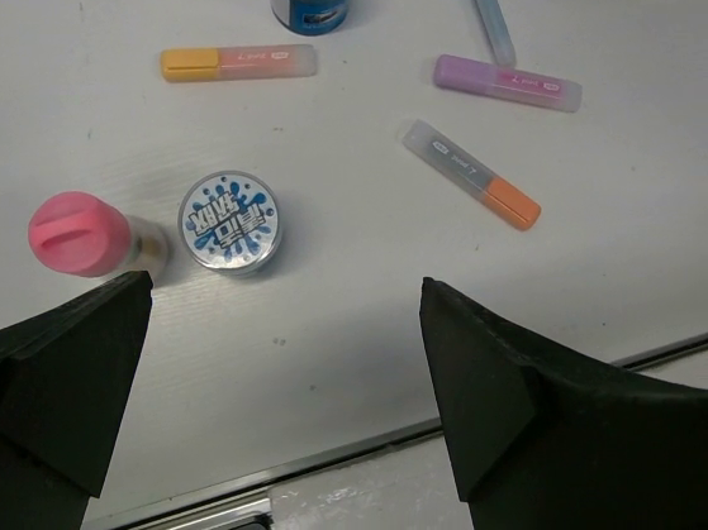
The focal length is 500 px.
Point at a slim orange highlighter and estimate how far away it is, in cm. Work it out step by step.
Location: (270, 61)
Edges: (161, 66), (315, 60)
Size in pixels = sqrt((315 - 161)**2 + (66 - 60)**2) = 154 px
Real size ~ 11.7 cm
Depth = focal length * real size / size in pixels = 500 * 11.7 / 154 = 38.0 cm
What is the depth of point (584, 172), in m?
0.388
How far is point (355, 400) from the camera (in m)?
0.357
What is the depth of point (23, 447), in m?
0.083
